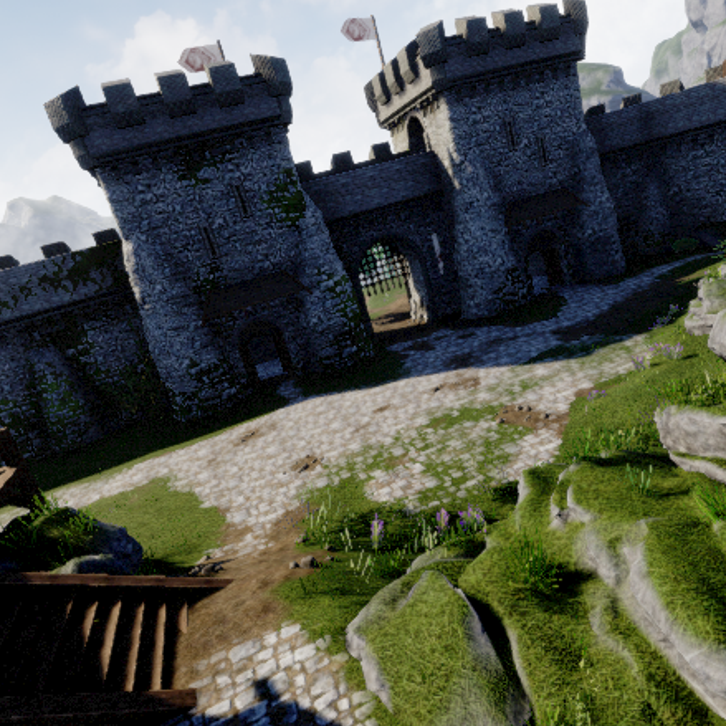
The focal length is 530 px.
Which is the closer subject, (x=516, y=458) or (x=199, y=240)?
(x=516, y=458)

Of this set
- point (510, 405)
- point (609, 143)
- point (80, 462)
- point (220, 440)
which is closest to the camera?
point (510, 405)

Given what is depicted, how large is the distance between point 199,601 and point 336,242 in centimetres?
2752

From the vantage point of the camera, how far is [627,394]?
54.1 ft

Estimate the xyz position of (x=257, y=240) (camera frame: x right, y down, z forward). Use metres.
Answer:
(-5.89, -6.88, 30.16)

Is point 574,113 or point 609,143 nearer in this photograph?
point 574,113

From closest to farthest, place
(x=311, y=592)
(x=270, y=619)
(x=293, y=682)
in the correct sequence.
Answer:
(x=293, y=682) < (x=270, y=619) < (x=311, y=592)

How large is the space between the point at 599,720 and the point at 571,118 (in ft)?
121

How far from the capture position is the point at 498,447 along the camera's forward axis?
1644 centimetres

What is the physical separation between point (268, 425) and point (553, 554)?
18048 mm

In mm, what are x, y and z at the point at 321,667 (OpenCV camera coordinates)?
(-586, 4410, 7647)

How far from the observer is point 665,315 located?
2491 centimetres

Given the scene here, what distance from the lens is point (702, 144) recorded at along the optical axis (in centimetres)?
3577

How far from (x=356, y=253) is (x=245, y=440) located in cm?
1664

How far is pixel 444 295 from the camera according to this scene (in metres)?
37.7

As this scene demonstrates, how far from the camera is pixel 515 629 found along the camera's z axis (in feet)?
22.5

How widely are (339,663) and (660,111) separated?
41.8 m

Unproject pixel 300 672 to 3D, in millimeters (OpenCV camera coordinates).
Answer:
(-901, 4498, 7688)

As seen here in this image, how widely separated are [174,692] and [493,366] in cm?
1868

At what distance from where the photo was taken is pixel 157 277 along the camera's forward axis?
28478 mm

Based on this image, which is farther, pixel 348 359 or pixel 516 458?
pixel 348 359

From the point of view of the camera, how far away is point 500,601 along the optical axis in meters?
7.34

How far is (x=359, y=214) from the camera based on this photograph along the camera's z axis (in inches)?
1354
